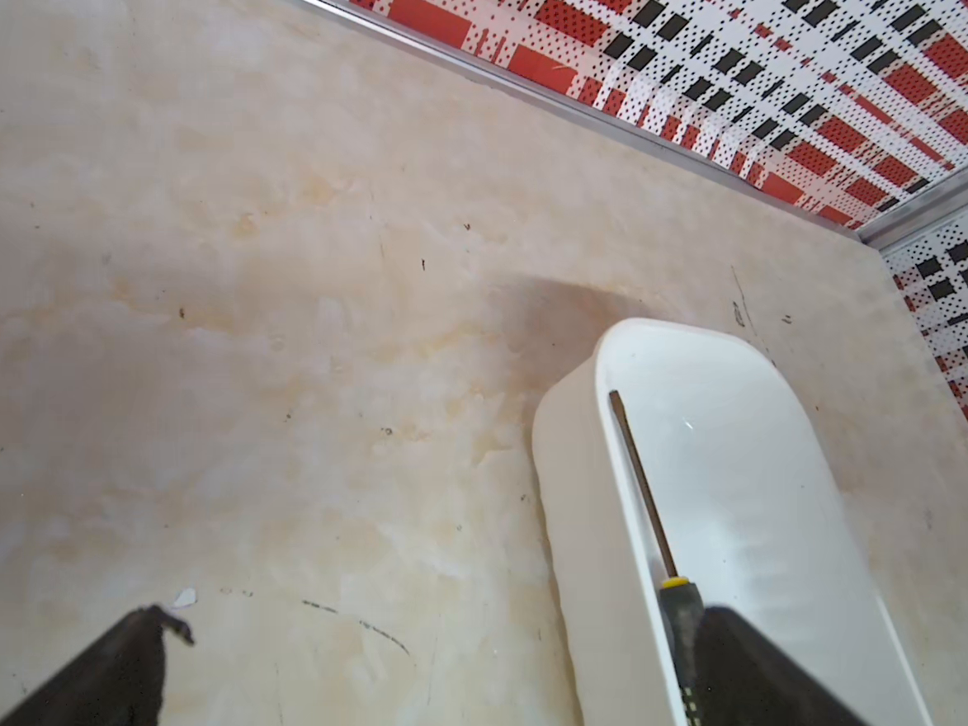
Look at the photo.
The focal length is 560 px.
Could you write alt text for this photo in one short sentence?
A screwdriver lies in a white container on a scuffed beige surface, with plaid-patterned panels behind.

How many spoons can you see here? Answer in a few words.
None, no spoons are visible.

How far do I need to slide sideways to line up with the bin located at (561, 487) (cm)?
6.6 cm to the right

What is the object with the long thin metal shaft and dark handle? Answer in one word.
Screwdriver

Does the end effector need a leftward or rightward shift to align with the screwdriver located at (646, 487)?
right

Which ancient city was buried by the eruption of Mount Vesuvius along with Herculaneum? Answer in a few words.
Pompeii

